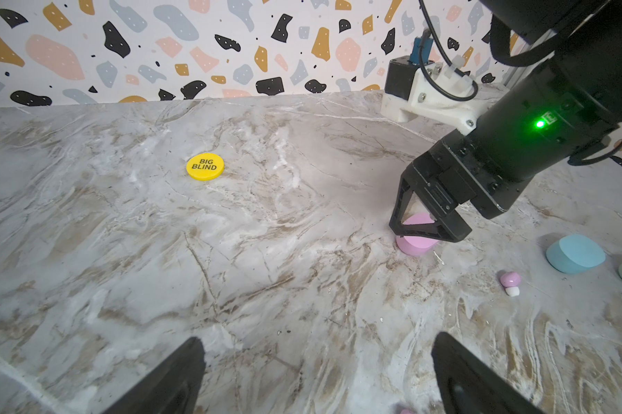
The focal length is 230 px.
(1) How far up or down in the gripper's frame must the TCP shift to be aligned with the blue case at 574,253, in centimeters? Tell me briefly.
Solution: You'd move 7.3 cm down.
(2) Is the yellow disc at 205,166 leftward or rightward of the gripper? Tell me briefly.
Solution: The yellow disc at 205,166 lies to the gripper's left.
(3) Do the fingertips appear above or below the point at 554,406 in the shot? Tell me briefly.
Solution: In the shot, the fingertips are above the point at 554,406.
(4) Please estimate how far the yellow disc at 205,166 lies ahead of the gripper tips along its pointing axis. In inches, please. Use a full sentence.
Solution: In the pointing direction, the distance still to close between the jaws and the yellow disc at 205,166 is 10.5 in.
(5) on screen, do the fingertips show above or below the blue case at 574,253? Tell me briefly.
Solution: The fingertips appear below the blue case at 574,253 in the image.
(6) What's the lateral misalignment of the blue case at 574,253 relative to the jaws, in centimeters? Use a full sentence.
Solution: The left/right gap between the gripper fingers and the blue case at 574,253 measures 31.8 cm right.
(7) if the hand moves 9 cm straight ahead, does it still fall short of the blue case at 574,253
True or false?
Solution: True.
